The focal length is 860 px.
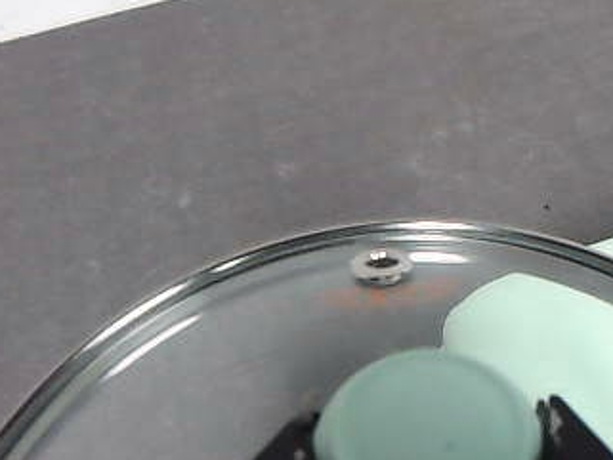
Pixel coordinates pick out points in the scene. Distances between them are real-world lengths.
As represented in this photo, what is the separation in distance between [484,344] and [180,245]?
37.1cm

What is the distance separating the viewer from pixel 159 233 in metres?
0.538

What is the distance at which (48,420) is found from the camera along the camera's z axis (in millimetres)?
164

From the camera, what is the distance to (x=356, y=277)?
0.583 ft

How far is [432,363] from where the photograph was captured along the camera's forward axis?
0.116 m

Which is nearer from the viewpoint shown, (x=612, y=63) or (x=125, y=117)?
(x=612, y=63)

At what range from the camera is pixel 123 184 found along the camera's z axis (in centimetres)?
56.9

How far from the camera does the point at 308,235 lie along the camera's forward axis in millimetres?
185

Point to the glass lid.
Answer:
(379, 338)

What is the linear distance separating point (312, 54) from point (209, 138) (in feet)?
0.323

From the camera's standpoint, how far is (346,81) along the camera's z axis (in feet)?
1.946

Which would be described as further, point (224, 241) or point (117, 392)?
point (224, 241)

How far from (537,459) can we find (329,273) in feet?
0.278

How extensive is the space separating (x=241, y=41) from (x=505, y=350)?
49.5 centimetres

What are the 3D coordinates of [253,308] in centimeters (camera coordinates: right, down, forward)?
(-1.0, 1.6, 17.6)

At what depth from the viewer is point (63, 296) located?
52.2cm

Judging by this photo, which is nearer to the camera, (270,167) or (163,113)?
(270,167)

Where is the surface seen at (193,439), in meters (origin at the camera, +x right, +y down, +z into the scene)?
(-0.020, 0.039, 0.166)
